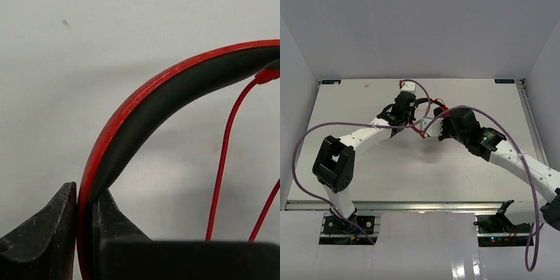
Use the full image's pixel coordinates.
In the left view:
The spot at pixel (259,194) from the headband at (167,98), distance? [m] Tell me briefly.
0.204 meters
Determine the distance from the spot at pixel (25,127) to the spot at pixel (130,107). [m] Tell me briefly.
They're about 0.186 meters apart.
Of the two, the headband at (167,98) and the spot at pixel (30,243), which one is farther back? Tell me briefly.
The headband at (167,98) lies farther out.
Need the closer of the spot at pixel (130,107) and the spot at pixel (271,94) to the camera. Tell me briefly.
The spot at pixel (130,107), I think.
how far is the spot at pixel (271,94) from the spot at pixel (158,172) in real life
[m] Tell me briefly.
Somewhere around 0.129 meters.
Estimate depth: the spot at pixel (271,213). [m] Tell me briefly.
0.290 meters or so.
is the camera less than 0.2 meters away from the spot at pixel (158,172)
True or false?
false
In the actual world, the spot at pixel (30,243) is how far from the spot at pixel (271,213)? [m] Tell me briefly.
Best guess: 0.262 meters.
